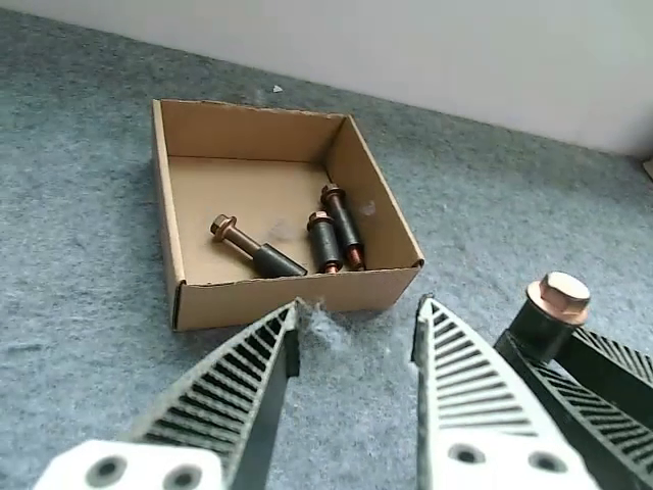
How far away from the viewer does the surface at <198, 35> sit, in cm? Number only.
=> 44.9
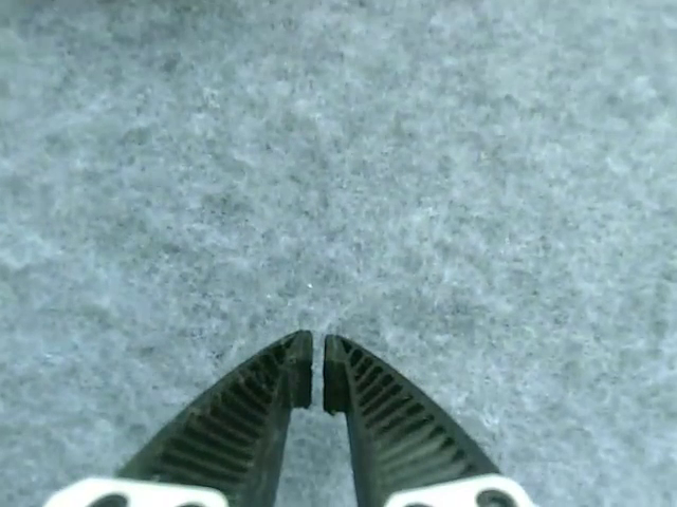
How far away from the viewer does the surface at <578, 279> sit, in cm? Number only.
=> 14.2
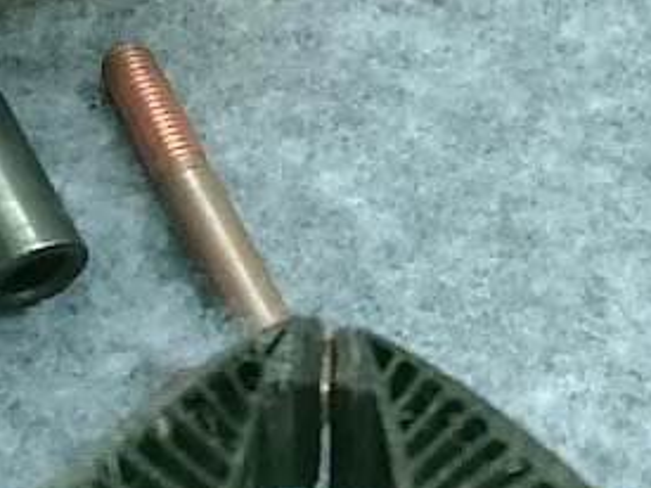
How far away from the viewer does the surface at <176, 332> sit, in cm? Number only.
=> 17.6
